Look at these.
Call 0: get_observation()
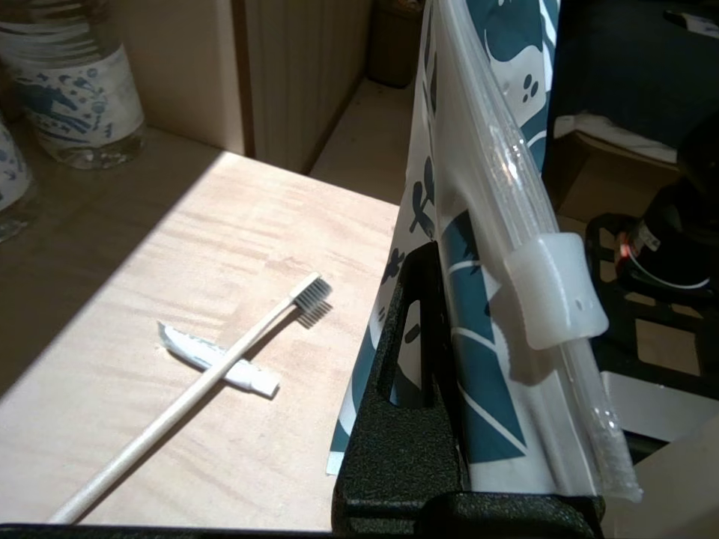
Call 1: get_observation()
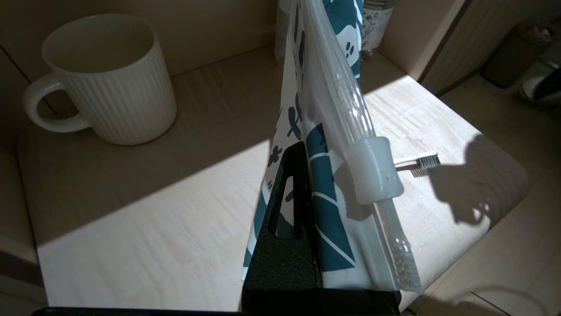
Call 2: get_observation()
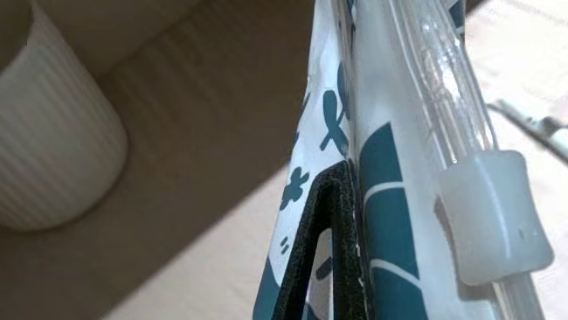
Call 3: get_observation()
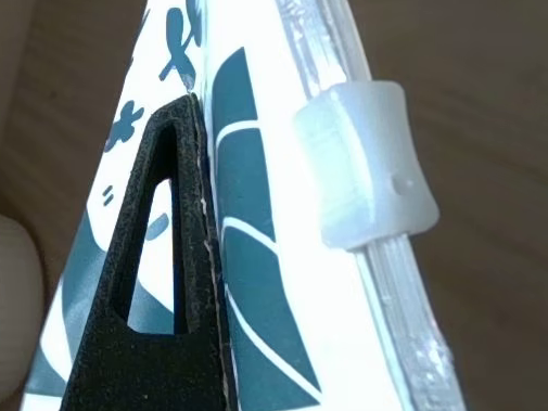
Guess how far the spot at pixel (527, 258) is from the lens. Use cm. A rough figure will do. 17 cm
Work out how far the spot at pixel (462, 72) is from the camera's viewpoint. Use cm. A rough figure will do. 18 cm
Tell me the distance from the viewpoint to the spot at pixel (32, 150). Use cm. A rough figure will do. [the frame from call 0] 36 cm
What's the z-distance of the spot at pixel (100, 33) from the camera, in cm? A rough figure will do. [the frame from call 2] 36 cm
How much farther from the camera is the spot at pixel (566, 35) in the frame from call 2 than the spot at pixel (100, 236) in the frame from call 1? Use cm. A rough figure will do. 7 cm
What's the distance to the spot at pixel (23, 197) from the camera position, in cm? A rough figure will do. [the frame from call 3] 33 cm
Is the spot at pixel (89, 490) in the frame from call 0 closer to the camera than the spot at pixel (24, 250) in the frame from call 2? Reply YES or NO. YES
